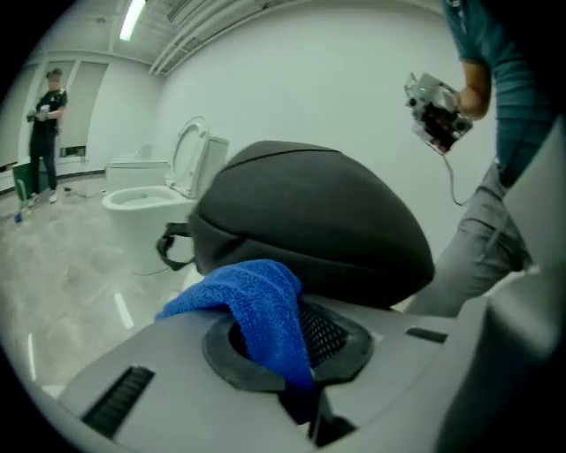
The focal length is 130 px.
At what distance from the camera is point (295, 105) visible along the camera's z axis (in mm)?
712

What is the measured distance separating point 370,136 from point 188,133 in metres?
1.003

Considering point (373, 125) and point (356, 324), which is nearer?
point (356, 324)

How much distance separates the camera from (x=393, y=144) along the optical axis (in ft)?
1.748

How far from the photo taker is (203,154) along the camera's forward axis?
1.666 ft

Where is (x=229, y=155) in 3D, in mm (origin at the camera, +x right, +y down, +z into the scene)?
(-447, -604, 1009)

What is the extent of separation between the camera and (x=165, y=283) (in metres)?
0.498

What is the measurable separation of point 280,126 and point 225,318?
1039 millimetres

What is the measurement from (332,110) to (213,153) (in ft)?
2.394

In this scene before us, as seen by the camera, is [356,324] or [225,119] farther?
[225,119]

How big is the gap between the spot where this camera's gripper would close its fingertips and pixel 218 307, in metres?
0.062

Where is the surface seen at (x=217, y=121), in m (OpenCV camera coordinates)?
(-0.632, -1.020, 1.021)

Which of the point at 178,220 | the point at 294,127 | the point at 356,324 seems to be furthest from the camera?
the point at 294,127

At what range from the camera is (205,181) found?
581mm

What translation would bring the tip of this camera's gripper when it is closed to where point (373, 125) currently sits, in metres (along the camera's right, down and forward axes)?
(0.507, -0.626, 0.446)

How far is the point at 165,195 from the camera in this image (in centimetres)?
61.6

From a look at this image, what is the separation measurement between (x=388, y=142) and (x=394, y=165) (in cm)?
14.0

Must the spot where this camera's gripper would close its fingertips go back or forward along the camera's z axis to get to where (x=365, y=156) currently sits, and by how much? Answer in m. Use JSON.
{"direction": "forward", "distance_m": 0.508}

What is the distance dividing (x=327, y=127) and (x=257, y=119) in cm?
54.2

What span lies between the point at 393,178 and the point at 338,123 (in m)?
0.445

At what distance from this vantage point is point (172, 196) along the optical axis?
0.606m

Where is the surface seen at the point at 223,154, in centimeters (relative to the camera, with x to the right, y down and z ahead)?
(-29.7, -36.4, 59.3)

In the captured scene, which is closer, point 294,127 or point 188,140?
point 188,140

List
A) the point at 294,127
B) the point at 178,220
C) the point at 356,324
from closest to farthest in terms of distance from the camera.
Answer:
the point at 356,324
the point at 178,220
the point at 294,127

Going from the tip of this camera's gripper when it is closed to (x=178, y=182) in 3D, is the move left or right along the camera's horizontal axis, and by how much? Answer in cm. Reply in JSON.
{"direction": "left", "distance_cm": 57.6}

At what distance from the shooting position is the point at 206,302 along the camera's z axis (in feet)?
0.220

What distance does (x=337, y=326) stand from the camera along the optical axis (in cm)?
6.1
